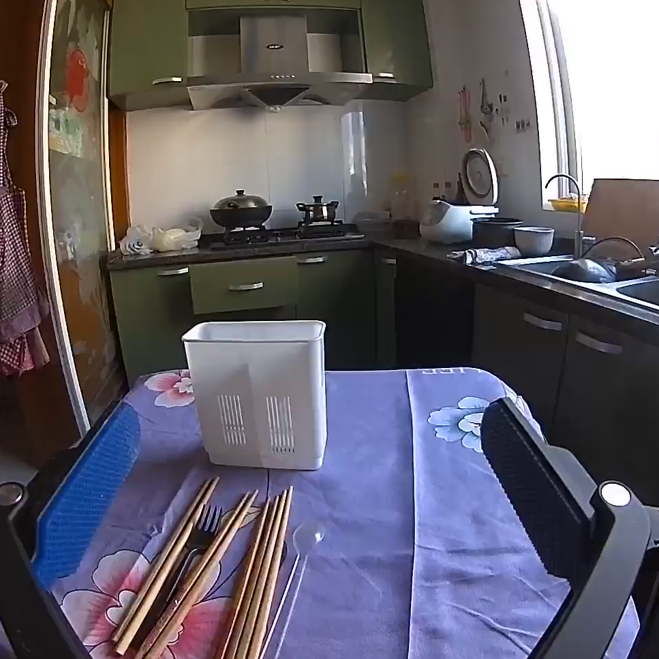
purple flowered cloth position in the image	(411,523)
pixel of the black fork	(189,550)
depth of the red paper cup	no red paper cup in view
